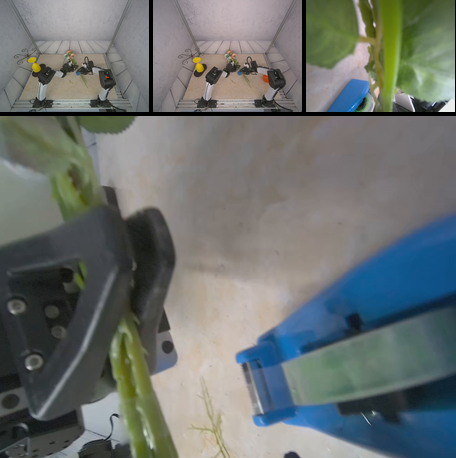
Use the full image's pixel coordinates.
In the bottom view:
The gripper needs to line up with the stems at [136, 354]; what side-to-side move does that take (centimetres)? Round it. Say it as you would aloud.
Three centimetres left.
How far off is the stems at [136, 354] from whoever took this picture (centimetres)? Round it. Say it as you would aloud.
Eight centimetres.
